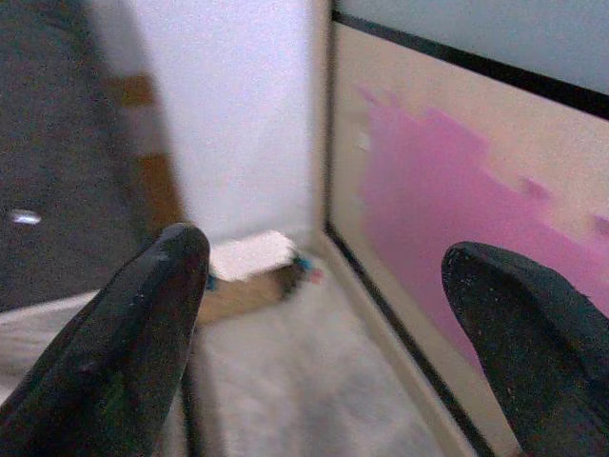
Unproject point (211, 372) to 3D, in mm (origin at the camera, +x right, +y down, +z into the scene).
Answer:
(-235, 354, 947)

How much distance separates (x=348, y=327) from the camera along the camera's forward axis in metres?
1.05

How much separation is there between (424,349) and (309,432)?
306 millimetres

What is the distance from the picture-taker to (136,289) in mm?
68

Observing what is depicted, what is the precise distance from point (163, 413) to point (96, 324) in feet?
0.09

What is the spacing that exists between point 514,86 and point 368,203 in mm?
472

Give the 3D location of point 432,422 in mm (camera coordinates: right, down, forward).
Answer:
(263, 410, 816)

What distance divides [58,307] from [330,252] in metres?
0.77

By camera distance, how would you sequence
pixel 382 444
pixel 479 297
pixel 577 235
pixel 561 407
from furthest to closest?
pixel 382 444
pixel 577 235
pixel 479 297
pixel 561 407

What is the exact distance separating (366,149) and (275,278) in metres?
0.46

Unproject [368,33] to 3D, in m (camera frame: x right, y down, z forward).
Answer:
(0.118, -0.378, 0.752)

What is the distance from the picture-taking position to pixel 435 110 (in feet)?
1.96

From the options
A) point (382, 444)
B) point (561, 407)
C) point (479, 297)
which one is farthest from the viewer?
point (382, 444)

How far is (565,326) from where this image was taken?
62 millimetres

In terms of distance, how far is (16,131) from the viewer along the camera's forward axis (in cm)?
47.8

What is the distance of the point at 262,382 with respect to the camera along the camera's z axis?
92.5cm

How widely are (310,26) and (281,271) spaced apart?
645mm

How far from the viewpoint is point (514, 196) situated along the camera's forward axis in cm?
48.9

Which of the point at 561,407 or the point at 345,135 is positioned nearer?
the point at 561,407

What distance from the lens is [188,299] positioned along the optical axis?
8.7cm

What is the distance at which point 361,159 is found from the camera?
2.921ft

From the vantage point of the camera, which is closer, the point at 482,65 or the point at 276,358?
the point at 482,65
